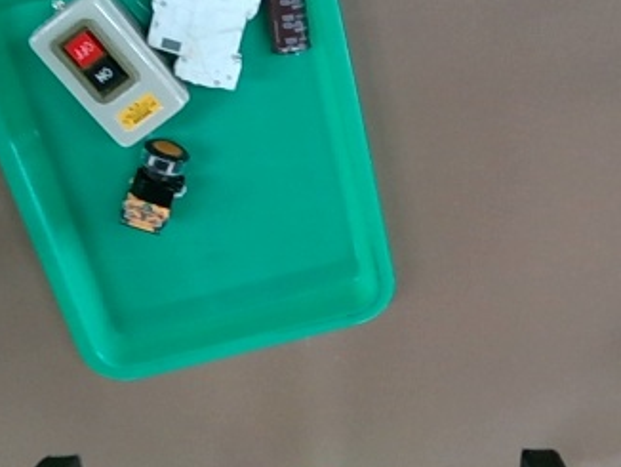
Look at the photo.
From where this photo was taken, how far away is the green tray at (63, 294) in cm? Roughly 59.3 cm.
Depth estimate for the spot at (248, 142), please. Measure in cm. Roughly 57.9 cm.
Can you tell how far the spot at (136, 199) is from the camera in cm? Roughly 56.3 cm.
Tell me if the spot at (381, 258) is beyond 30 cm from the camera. Yes.
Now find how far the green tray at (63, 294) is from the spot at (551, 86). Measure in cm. Roughly 42.3 cm.
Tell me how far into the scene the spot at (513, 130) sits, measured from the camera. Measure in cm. Roughly 59.9 cm.
